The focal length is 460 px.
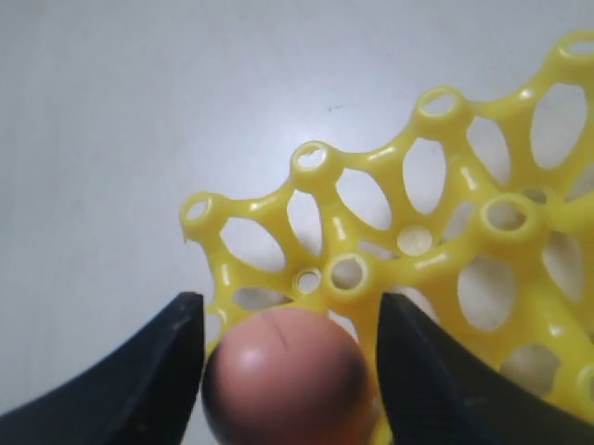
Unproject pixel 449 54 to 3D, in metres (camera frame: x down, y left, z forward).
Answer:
(-0.076, -0.078, 0.235)

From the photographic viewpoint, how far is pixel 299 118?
24.4 cm

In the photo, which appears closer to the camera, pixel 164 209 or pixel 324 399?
pixel 324 399

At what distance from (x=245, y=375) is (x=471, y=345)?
0.278 feet

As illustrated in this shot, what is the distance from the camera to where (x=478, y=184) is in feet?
0.48

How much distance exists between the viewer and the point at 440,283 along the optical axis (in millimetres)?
147

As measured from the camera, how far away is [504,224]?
13.5 cm

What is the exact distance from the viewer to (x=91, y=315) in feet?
0.72

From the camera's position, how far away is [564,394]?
115mm

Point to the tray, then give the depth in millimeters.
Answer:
(464, 251), 142 millimeters

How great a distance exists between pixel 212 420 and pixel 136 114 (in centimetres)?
22.6

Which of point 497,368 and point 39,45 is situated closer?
point 497,368

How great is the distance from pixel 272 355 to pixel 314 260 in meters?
0.09

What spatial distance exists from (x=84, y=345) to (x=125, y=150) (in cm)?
11.4

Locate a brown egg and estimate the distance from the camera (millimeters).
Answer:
[283,375], 99 millimeters

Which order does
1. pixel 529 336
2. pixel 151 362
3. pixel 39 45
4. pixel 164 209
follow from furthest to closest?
pixel 39 45 > pixel 164 209 > pixel 529 336 > pixel 151 362

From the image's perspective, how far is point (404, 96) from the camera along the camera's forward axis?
23.0 cm

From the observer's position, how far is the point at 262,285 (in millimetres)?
178

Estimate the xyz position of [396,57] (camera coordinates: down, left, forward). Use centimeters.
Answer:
(-7.8, -5.4, 24.5)
